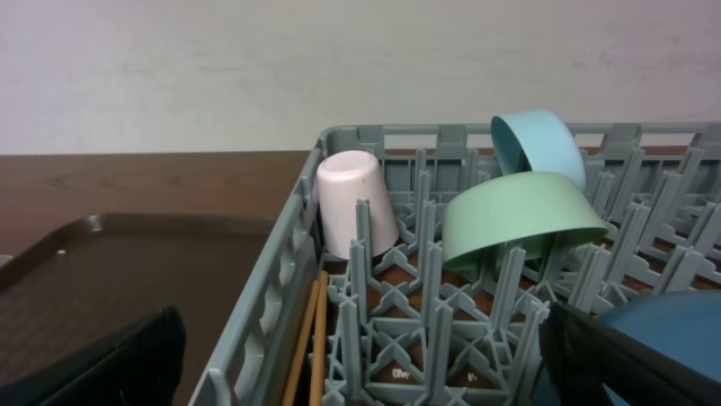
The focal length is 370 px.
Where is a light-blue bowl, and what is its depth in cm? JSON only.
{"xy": [534, 142], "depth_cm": 31.9}
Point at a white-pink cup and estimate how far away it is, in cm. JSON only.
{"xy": [349, 174], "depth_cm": 31.7}
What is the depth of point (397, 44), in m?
0.527
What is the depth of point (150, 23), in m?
0.537
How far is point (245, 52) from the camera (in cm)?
54.8
